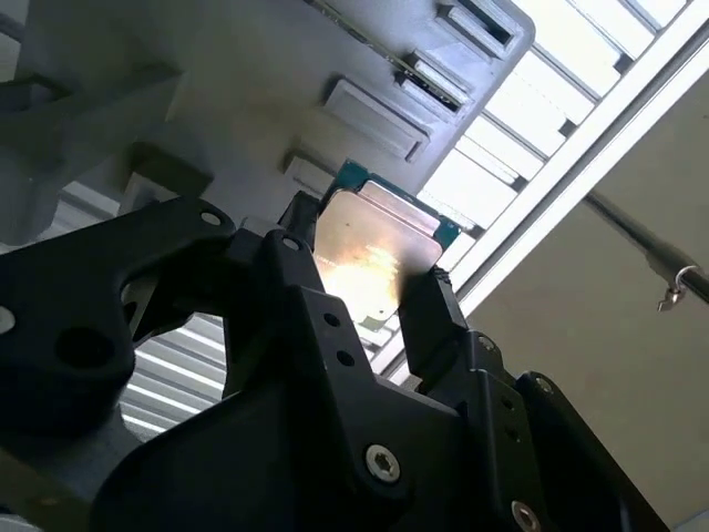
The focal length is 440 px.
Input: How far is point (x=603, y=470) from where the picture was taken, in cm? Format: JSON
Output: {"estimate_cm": 8.9}
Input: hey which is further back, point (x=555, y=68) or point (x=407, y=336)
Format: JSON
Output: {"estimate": "point (x=555, y=68)"}
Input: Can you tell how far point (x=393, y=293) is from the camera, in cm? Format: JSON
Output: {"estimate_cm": 14.8}
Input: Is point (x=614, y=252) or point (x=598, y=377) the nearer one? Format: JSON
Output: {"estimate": "point (x=614, y=252)"}
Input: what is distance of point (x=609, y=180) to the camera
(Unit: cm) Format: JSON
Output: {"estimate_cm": 113.9}
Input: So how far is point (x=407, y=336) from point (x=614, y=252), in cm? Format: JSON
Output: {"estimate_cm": 132.3}
